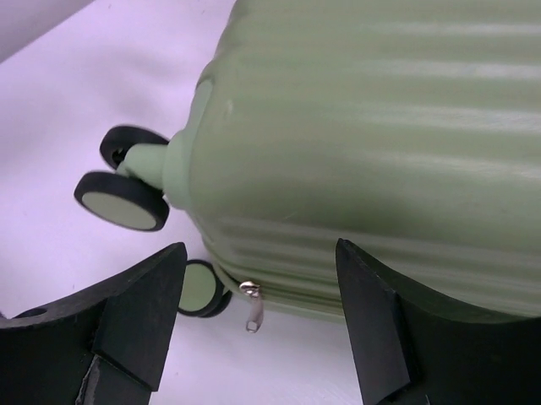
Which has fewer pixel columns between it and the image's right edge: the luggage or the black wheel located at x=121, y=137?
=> the luggage
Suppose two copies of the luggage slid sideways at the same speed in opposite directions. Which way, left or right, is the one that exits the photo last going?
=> left
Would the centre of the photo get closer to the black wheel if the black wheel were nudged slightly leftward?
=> no
